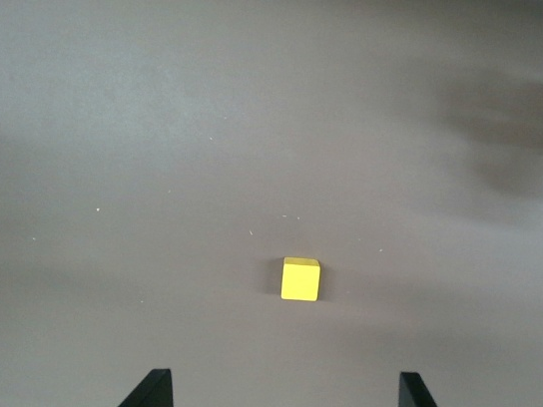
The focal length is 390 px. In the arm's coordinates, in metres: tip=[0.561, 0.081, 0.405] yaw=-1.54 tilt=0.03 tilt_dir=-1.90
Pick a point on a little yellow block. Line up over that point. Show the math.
Little yellow block: at (302, 271)
Going straight down, the gripper lands at: (295, 245)
Gap right in the picture ~ 0.009 m
Gap up in the picture ~ -0.029 m
Picture right, in the arm's axes = (cos(yaw), sin(yaw)) = (cos(-1.54), sin(-1.54)) = (0.031, -1.000)
Picture up, in the arm's axes = (-sin(yaw), cos(yaw)) = (1.000, 0.031)
Move = gap right * picture right + gap up * picture up = 0.009 * (0.031, -1.000) + (-0.029) * (1.000, 0.031) = (-0.029, -0.010) m
Target = tip + move = (0.561, 0.081) + (-0.029, -0.010) = (0.532, 0.071) m
Length of the move = sqrt((-0.029)**2 + (-0.010)**2) = 0.031 m
Already lined up (within 0.02 m)? 0.031 >= 0.02, so no
